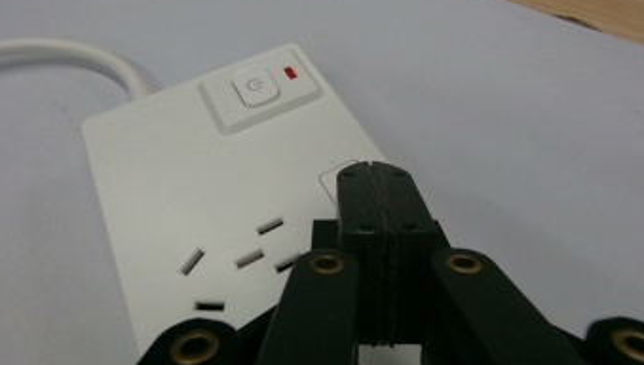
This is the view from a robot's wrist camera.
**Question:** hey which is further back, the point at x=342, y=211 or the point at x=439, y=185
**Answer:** The point at x=439, y=185

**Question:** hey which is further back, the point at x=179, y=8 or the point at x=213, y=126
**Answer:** The point at x=179, y=8

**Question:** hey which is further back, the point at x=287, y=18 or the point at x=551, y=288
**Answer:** The point at x=287, y=18

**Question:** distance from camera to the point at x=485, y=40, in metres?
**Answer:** 0.196 m

